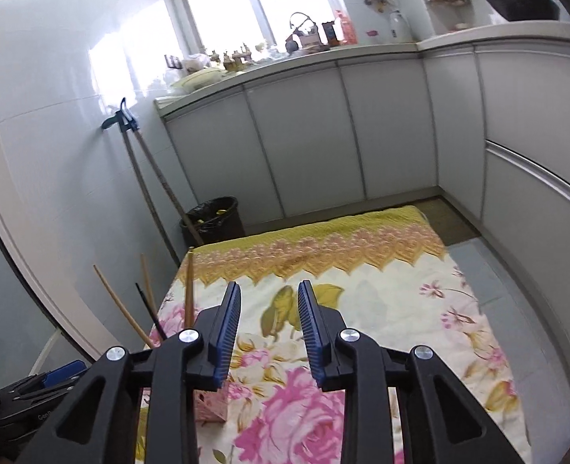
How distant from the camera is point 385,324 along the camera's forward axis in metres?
0.329

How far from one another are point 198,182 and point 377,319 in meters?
1.022

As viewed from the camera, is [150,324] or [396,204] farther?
[396,204]

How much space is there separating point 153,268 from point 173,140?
612 millimetres

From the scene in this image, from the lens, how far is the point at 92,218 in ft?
1.758

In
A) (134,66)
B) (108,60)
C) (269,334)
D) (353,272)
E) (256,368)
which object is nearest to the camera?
(256,368)

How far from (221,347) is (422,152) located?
3.967 feet

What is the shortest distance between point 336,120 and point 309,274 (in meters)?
0.751

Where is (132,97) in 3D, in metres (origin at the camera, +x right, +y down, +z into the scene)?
(-0.607, -0.546, 0.748)

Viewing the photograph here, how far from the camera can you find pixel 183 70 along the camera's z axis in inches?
47.53

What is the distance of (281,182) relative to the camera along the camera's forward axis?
110.8cm

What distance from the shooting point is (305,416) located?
24.4 cm

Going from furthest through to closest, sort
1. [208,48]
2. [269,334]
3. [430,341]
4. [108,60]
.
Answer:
[208,48] → [108,60] → [269,334] → [430,341]

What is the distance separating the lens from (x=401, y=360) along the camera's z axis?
0.071 m

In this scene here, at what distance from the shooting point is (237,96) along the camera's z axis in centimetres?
91.1

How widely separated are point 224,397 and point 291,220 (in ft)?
3.170

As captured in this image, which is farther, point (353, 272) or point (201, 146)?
point (201, 146)

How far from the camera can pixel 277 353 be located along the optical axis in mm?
340

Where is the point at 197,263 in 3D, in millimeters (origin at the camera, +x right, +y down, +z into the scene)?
(-220, 81, 591)

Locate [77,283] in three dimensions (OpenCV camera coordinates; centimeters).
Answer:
(-51.8, 13.4, 44.8)

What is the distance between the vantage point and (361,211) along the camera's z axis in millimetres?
1153

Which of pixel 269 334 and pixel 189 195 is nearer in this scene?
pixel 269 334

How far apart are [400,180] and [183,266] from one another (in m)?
1.005
